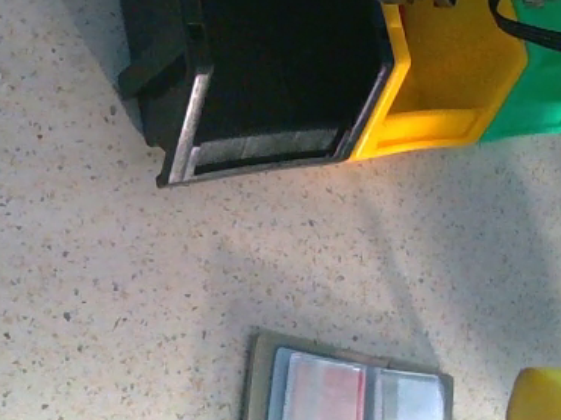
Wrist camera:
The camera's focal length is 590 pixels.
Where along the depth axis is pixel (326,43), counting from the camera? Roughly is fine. 33 cm from the camera.
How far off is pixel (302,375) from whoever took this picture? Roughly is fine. That's 33 cm.
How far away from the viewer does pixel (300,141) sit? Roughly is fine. Maybe 31 cm.
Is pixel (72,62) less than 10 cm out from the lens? no
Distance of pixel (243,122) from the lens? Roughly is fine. That's 33 cm.
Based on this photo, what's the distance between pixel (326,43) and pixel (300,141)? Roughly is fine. It comes to 6 cm.
